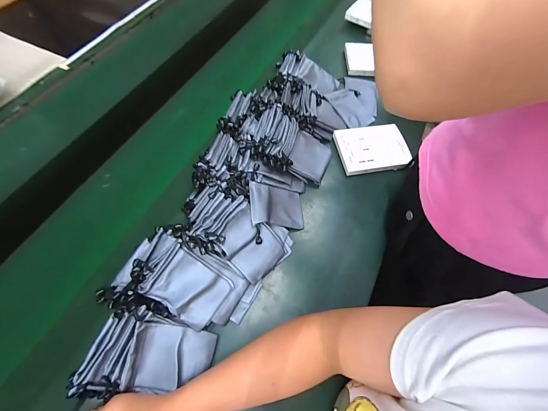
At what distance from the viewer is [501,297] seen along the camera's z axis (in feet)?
0.758

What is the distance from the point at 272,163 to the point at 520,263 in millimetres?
352

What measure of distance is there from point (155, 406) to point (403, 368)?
265 millimetres

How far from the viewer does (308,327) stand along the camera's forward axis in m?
0.325

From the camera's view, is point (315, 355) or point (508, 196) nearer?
point (508, 196)

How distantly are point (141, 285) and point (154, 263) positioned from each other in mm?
39

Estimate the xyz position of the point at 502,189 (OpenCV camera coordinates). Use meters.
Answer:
(0.229, -0.016, 0.254)

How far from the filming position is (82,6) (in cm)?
131.1

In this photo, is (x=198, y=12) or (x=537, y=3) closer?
(x=537, y=3)

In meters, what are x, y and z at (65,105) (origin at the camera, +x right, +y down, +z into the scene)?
(-0.509, -0.244, 0.617)

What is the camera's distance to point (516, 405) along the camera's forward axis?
0.137 metres

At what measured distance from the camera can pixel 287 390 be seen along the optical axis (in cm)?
30.8

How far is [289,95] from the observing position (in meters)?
0.539

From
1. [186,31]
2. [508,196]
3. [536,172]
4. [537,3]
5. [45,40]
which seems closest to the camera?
[537,3]

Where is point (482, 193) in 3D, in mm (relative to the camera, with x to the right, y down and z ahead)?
(224, -13, 271)

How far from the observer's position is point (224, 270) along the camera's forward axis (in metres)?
0.384

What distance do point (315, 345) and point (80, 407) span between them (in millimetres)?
315

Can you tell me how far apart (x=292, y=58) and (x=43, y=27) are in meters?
1.347

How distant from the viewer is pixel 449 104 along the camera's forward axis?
0.475ft

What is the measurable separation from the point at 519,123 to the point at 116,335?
488 mm

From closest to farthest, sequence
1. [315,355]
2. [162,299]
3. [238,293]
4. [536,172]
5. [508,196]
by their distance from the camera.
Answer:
[536,172] → [508,196] → [315,355] → [162,299] → [238,293]

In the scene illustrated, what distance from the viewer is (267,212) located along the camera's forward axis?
0.419 m
